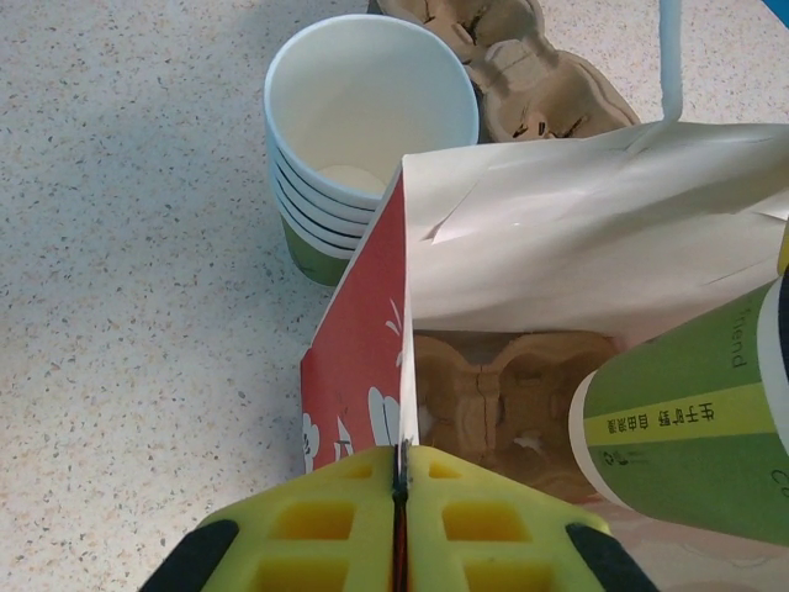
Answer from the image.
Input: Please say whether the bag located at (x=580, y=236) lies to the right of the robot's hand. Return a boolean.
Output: True
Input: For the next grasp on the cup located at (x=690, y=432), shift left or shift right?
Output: Right
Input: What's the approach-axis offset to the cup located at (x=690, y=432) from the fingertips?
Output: 0.036 meters
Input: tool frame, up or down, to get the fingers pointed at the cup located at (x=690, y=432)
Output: Down
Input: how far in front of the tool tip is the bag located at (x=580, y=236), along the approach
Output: 0.100 meters
